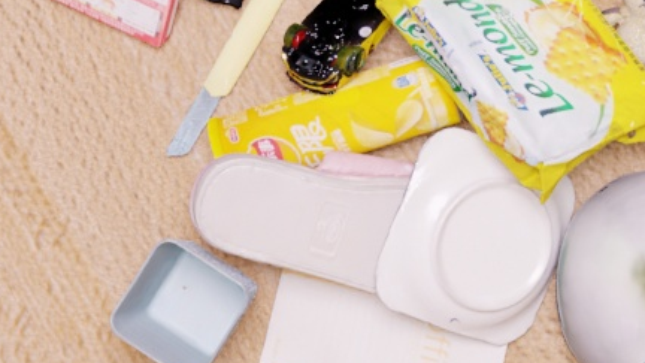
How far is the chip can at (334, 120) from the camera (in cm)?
118.6
